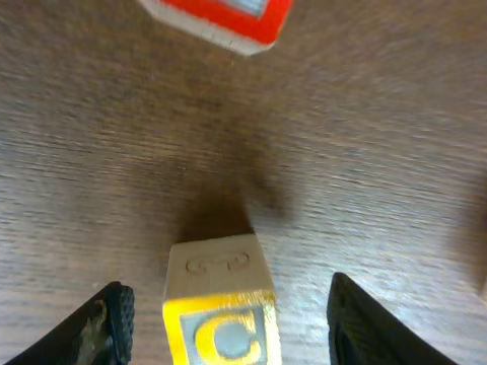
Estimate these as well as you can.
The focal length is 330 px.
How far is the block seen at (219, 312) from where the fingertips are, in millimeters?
9
